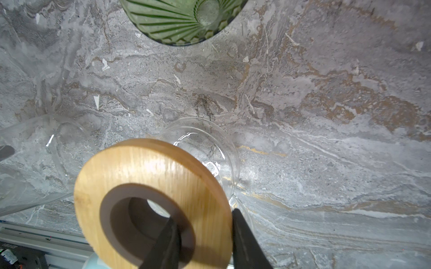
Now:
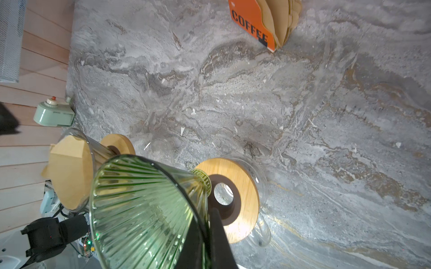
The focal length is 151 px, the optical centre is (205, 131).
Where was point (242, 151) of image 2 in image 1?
[193, 112]
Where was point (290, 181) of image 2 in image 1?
[267, 140]
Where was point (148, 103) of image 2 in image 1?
[28, 66]
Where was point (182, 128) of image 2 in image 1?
[96, 96]
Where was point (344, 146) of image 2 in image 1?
[341, 68]
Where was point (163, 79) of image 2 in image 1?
[38, 15]
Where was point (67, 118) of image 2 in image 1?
out of view
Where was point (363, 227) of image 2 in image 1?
[366, 176]
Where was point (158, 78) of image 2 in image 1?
[27, 15]
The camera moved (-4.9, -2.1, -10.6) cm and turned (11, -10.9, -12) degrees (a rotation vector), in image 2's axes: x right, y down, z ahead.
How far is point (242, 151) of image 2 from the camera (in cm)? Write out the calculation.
In image 1: (193, 112)
Lens distortion: small
With the camera's turn undone = (193, 112) rotated by (-11, 10.9, 12) degrees = (223, 142)
Disparity in x = 223 − 242 = -19 px
Pixels from centre = 223 − 205 = 18 px
Depth = (focal length × move right − pixels from centre × move ahead) / disparity = (151 × (-4.9) − 18 × (-10.6)) / (-19) = (-739.9 − (-190.8)) / (-19) = -549.1 / (-19) = 28.9 cm
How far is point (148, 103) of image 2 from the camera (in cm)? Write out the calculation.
In image 1: (28, 66)
Lens distortion: small
With the camera's turn undone = (28, 66) rotated by (-11, 10.9, 12) degrees = (103, 81)
Disparity in x = 103 − 148 = -45 px
Pixels from centre = 103 − 205 = -102 px
Depth = (focal length × move right − pixels from centre × move ahead) / disparity = (151 × (-4.9) − (-102) × (-10.6)) / (-45) = (-739.9 − 1081.2) / (-45) = -1821.1 / (-45) = 40.5 cm
